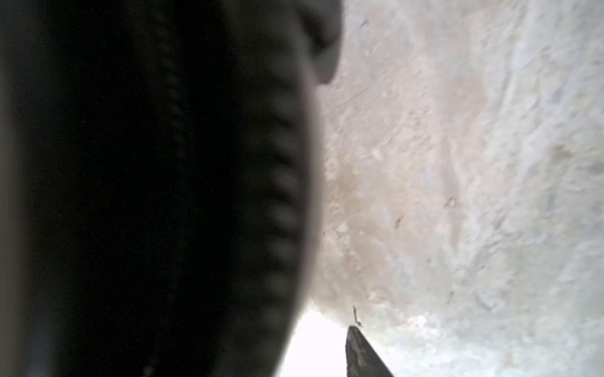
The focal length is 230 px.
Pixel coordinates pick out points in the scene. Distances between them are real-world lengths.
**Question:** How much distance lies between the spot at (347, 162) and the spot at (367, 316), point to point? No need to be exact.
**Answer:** 3 inches

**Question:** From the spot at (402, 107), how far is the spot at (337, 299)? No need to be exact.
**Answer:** 4 inches

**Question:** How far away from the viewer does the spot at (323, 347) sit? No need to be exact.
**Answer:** 5 inches

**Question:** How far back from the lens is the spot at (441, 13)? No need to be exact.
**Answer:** 4 inches

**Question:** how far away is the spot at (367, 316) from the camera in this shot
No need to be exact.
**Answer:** 4 inches

